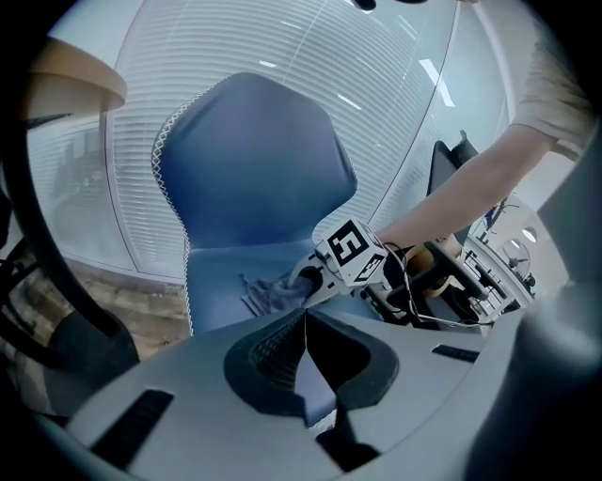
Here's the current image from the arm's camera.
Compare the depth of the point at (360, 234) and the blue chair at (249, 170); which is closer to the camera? point at (360, 234)
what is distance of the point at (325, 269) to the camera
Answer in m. 0.233
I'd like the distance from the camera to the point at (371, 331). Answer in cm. 6.7
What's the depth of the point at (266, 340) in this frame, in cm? 6.5
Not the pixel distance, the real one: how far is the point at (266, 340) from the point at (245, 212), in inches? 10.5
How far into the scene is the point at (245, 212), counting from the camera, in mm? 285
